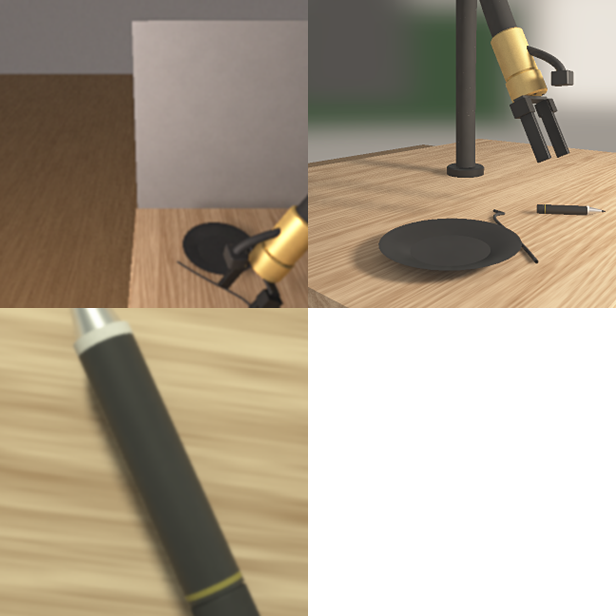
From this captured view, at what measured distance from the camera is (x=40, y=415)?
214mm

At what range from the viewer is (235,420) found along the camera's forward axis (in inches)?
8.35

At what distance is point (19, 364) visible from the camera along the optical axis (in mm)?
215

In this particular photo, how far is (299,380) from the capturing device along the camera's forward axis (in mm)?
212

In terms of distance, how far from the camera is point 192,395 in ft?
0.70

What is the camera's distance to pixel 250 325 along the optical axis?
21.4 centimetres
